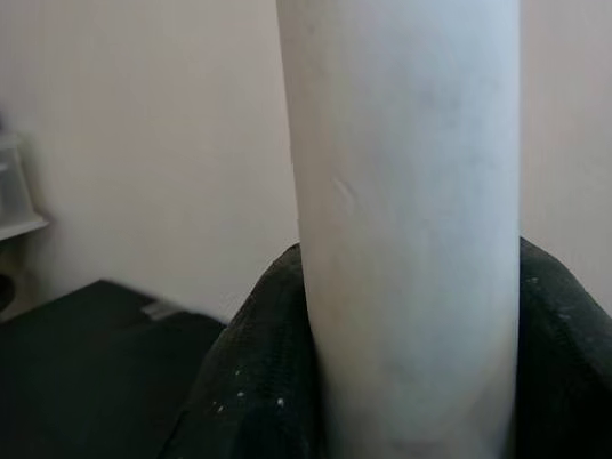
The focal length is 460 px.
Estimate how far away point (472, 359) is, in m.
0.06
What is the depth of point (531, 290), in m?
0.07
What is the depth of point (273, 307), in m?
0.07
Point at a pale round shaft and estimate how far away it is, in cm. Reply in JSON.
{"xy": [400, 23], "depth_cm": 5.4}
